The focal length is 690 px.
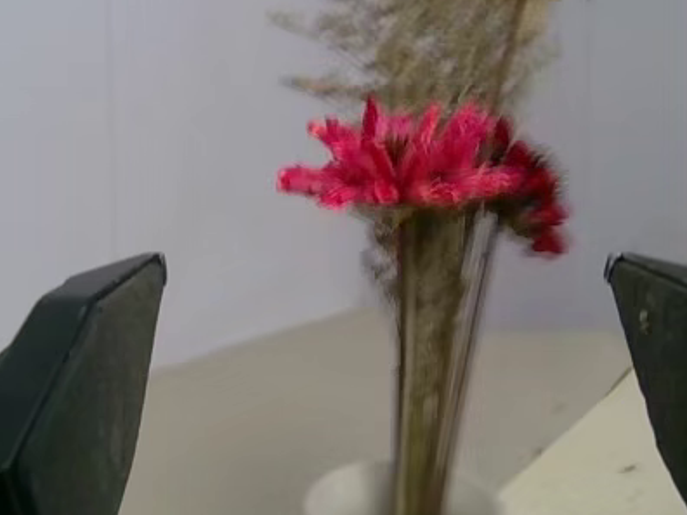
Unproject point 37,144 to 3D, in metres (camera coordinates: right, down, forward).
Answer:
(-0.266, -0.098, 0.582)

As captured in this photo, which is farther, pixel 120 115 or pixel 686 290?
pixel 120 115

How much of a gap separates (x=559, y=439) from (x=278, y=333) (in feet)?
1.265

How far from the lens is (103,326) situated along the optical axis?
0.076 m

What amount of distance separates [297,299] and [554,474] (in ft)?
1.455

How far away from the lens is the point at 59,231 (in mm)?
606

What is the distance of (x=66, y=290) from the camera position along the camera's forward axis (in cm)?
8.0

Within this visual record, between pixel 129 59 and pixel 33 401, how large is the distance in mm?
646

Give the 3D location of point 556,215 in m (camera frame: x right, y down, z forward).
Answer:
(0.059, -0.012, 0.192)

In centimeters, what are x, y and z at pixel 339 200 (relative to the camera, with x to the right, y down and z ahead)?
(-0.1, -1.4, 17.2)

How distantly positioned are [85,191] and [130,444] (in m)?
0.581

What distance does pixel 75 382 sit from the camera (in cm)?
6.9

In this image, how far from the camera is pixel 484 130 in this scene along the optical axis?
19.0cm

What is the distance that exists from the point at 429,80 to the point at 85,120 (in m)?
0.481

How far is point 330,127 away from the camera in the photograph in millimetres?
180

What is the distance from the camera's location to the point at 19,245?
577 mm

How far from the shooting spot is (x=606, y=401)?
2.089ft

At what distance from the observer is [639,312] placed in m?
0.098

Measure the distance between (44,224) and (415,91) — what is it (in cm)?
46.9
